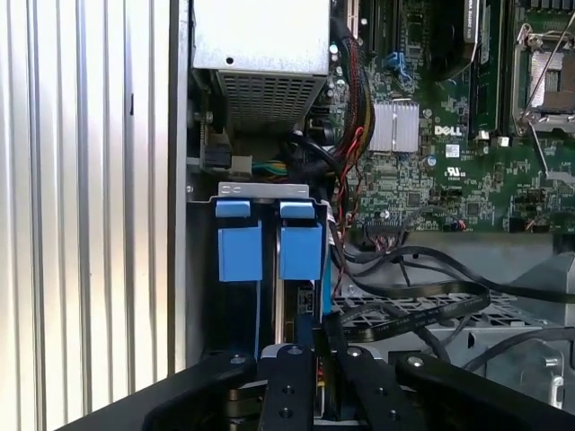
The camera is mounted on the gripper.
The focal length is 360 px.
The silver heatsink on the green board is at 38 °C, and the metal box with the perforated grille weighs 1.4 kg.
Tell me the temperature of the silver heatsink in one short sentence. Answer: The silver heatsink is at 38 °C.
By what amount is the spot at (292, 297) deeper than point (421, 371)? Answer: 9.2 cm.
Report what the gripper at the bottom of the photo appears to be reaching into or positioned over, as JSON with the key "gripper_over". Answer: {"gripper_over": "open computer case"}
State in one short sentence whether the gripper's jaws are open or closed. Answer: The gripper's jaws look closed or nearly closed.
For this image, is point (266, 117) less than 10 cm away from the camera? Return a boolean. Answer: False
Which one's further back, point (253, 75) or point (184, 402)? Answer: Point (253, 75).
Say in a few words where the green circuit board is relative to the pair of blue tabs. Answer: To the right of the blue tabs.
